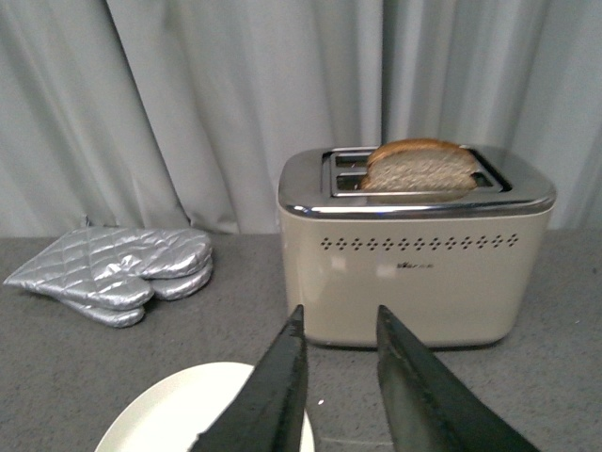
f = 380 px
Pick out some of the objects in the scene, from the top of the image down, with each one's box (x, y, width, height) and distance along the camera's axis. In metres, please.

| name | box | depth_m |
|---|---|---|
| gray curtain | [0, 0, 602, 236] | 0.510 |
| bread slice | [360, 138, 117, 54] | 0.330 |
| cream toaster | [278, 146, 278, 201] | 0.337 |
| silver oven mitt | [5, 227, 207, 85] | 0.495 |
| silver oven mitt | [59, 258, 154, 70] | 0.486 |
| white plate | [96, 363, 218, 89] | 0.346 |

